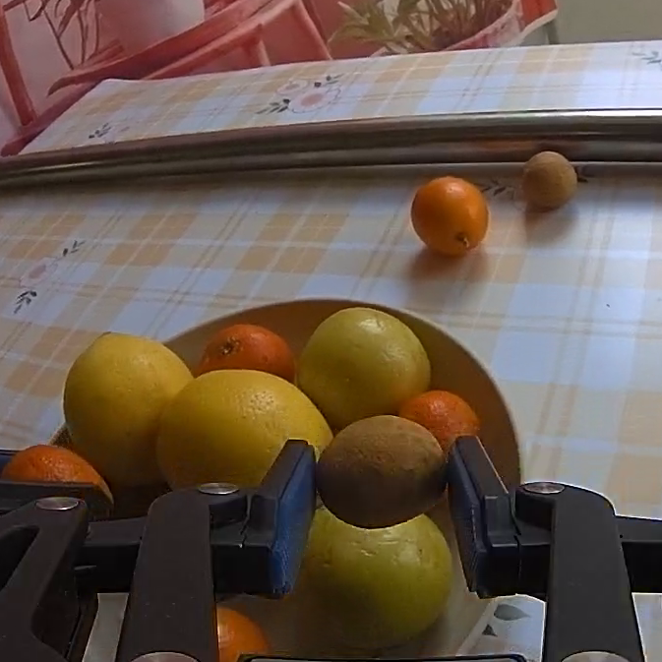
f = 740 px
To slide the lemon at (x=226, y=428) until it touches the tangerine at (x=451, y=219), which way, left or right, must the lemon at (x=226, y=428) be pushed as seen in the image?
Answer:
right
In the camera view, does sliding the lemon at (x=226, y=428) away from the tangerine at (x=451, y=219) mean moving it left or right?
Answer:
left
If the kiwi at (x=385, y=467) is ranked as more distant from the camera than the lemon at (x=226, y=428), is that ranking correct or wrong?
Answer:
wrong
Would a right-to-left scan of this photo reach the kiwi at (x=385, y=467) before the small round brown fruit at (x=549, y=175)?
Answer:
no
Were both items moved onto the same ray from the camera without changing their distances, which would be the occluded one, the lemon at (x=226, y=428) or the small round brown fruit at (x=549, y=175)?
Answer:
the small round brown fruit
Is pulling the small round brown fruit at (x=549, y=175) to the right in the photo a way to move it away from the kiwi at (x=385, y=467)?
Answer:
yes
